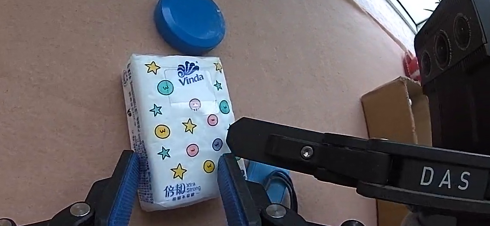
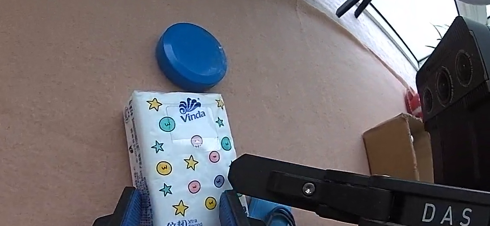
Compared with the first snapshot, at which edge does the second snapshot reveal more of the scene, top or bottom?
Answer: Top
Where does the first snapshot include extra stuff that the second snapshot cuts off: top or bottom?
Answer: Bottom
